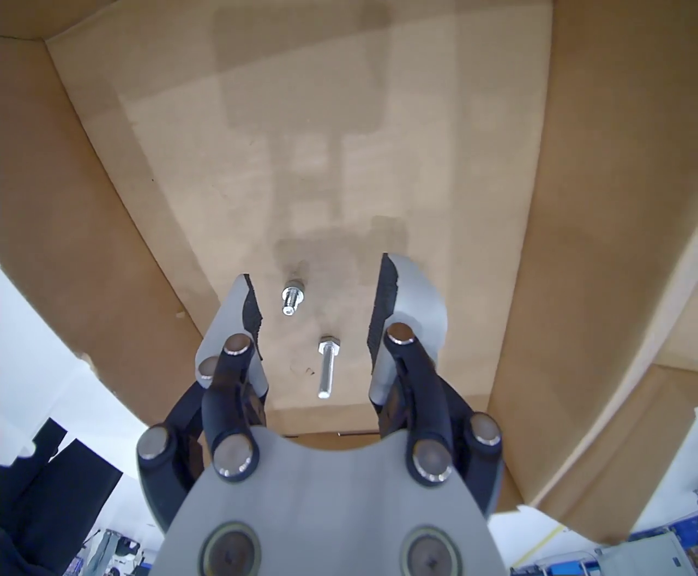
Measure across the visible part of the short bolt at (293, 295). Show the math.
Physical size ~ 2.1 cm
Endpoints: (293, 279), (293, 315)
Size in pixels = 315 - 279 = 36 px
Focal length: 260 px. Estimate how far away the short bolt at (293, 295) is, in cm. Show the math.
Distance from the camera = focal length * physical size / size in pixels = 260 * 2.1 / 36 = 15.2 cm
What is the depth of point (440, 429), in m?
0.063
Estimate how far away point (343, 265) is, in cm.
14.8
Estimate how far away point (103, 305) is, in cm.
11.9
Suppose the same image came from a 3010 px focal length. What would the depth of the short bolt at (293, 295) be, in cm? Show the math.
Distance from the camera = focal length * physical size / size in pixels = 3010 * 2.1 / 36 = 175.6 cm
